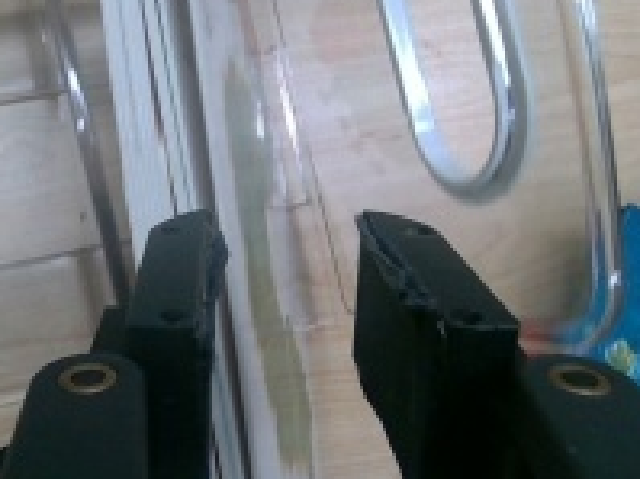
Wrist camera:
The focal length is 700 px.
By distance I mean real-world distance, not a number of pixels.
Tell me the distance between the point at [438, 226] and the point at [175, 380]. Tell me briefly.
Just about 211 millimeters.
What's the as-the-crow-flies distance from the point at [458, 390] to the point at [574, 442]? Tell me briefly.
They're about 17 millimeters apart.
How far back from the point at [461, 287] is the point at [88, 159] along the optical axis? Tell me briefly.
147 millimeters more distance.
